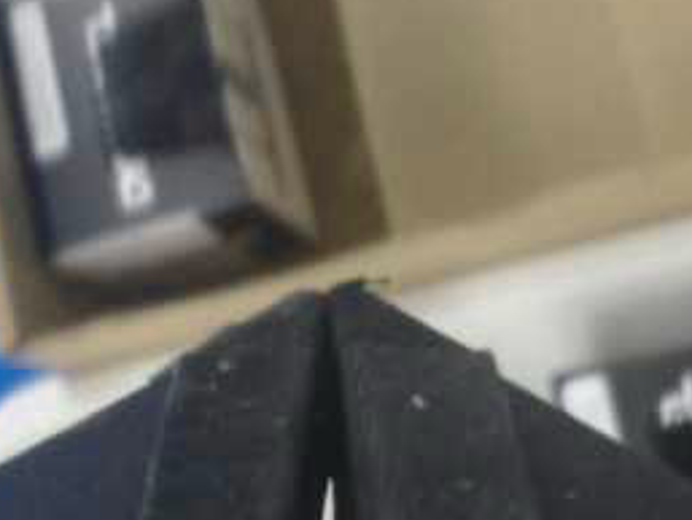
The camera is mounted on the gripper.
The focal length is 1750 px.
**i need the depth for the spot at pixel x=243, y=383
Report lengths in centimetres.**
12.3

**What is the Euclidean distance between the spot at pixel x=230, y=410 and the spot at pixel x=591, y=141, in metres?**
0.284

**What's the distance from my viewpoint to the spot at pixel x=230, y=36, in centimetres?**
37.7

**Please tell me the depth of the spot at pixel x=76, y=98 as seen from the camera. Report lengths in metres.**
0.368

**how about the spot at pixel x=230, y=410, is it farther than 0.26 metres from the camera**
No

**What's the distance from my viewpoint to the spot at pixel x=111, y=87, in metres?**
0.366

